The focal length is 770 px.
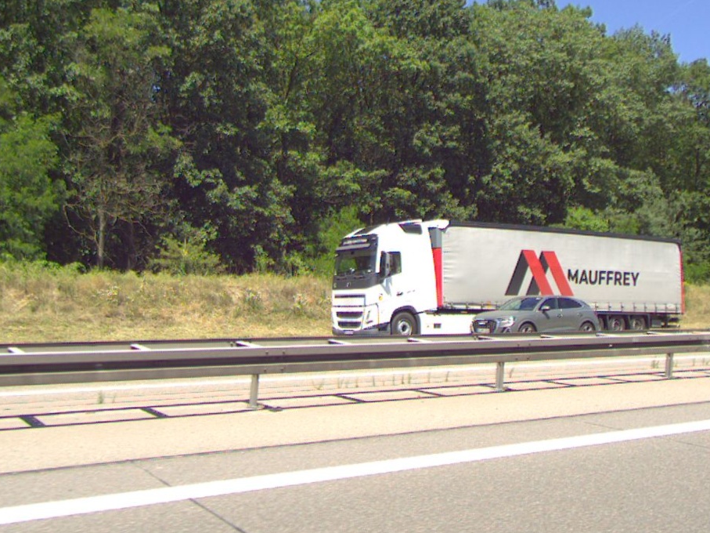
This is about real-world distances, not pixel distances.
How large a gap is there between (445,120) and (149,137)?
2436cm

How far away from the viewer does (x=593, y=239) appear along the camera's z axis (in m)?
31.2

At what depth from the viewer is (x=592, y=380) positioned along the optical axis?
38.3 feet

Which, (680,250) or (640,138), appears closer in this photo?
(680,250)

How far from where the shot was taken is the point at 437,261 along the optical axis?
86.7 feet

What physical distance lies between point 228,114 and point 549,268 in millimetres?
23283

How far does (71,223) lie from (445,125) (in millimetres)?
26704

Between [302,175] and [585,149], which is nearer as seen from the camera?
[302,175]

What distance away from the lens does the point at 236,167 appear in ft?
144

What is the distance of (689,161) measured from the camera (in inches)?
3144

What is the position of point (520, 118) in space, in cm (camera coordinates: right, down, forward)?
(1224, -1067, 5992)

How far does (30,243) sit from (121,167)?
522 inches

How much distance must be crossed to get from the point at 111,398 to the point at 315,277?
27.4 meters

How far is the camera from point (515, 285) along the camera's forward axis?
28.4m

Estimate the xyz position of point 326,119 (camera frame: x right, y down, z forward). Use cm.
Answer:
(-228, -1081, 5941)

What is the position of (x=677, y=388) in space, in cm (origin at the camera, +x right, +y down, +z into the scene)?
(434, 159, 1096)

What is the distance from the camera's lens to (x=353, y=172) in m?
53.6

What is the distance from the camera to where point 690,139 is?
260 feet

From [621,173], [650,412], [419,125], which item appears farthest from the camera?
[621,173]

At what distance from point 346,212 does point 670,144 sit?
43874mm

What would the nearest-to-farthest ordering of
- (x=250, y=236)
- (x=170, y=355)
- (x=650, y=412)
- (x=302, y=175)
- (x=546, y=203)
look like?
1. (x=170, y=355)
2. (x=650, y=412)
3. (x=250, y=236)
4. (x=302, y=175)
5. (x=546, y=203)

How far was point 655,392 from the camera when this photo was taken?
10562 mm

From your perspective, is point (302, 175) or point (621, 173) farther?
point (621, 173)
